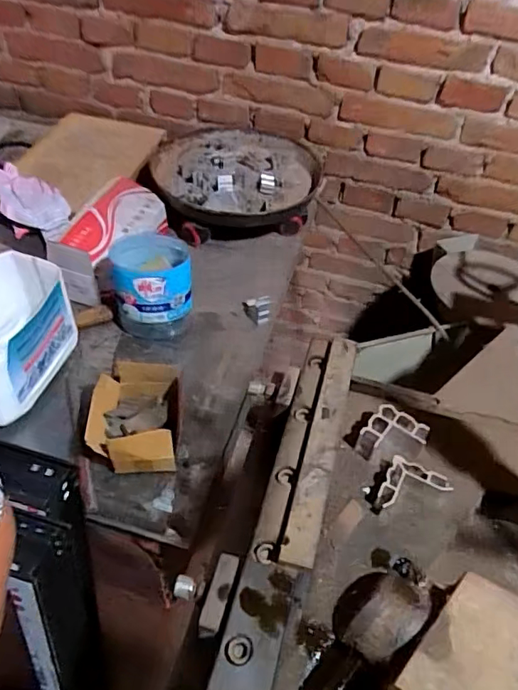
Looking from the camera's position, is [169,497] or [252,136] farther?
[252,136]

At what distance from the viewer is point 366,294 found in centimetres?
134.7

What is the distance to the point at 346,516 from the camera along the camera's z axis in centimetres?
48.0

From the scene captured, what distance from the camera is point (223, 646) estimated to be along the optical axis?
1.314ft

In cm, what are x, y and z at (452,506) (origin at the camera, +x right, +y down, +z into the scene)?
(18.0, 15.0, 49.4)

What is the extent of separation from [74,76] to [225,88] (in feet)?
1.14

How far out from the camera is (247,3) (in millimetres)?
950

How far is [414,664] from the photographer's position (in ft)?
1.17

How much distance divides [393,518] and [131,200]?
70.0 cm

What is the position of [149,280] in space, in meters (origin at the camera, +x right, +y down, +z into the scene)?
(-0.154, -0.090, 0.747)

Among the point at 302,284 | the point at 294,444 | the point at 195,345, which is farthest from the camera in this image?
the point at 302,284

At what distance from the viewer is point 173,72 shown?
1088 millimetres

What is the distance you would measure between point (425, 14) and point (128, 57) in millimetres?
578

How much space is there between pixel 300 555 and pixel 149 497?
300mm

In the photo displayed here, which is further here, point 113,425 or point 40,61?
point 40,61

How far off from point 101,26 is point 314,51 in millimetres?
435

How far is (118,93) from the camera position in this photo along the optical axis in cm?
115.4

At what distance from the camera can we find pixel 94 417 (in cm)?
68.0

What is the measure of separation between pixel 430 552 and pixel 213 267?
639 millimetres

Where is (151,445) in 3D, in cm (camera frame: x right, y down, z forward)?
(-13.0, 12.2, 64.5)

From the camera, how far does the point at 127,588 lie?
3.668 feet

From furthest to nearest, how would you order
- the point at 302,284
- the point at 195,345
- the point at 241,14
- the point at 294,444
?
the point at 302,284 → the point at 241,14 → the point at 195,345 → the point at 294,444
